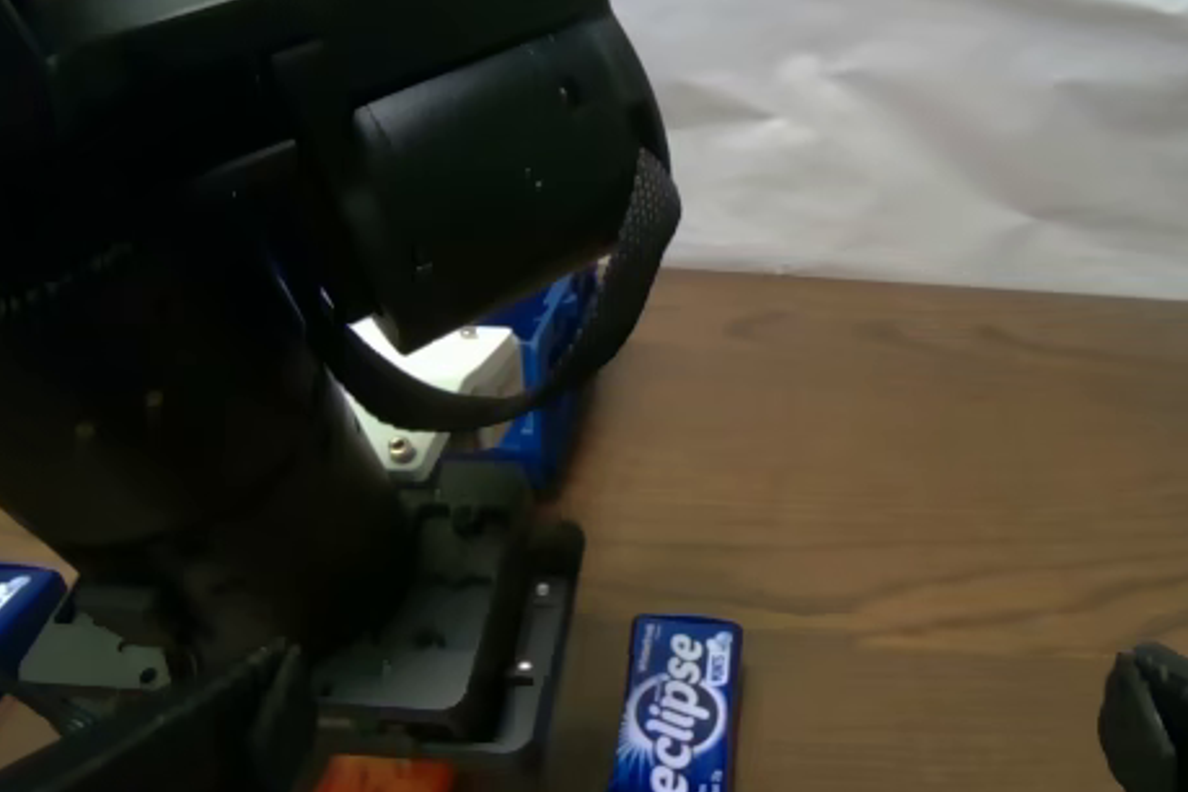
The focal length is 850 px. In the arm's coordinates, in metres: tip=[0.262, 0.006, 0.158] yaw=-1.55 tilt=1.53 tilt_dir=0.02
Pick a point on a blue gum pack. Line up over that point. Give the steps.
Blue gum pack: pixel (676, 726)
Where the gripper would land: below the image
Gap right in the image ≈ -0.009 m
Gap up in the image ≈ 0.099 m
Image right, in the arm's axes = (cos(yaw), sin(yaw)) = (cos(-1.55), sin(-1.55)) = (0.021, -1.000)
Image up, in the arm's axes = (-sin(yaw), cos(yaw)) = (1.000, 0.021)
Move = gap right · image right + gap up · image up = -0.009 · (0.021, -1.000) + 0.099 · (1.000, 0.021) = (0.099, 0.011) m
Target = tip + move = (0.262, 0.006) + (0.099, 0.011) = (0.361, 0.017) m
Length of the move = √(0.099² + 0.011²) = 0.100 m
Already lined up (within 0.02 m)? 0.100 ≥ 0.02, so no
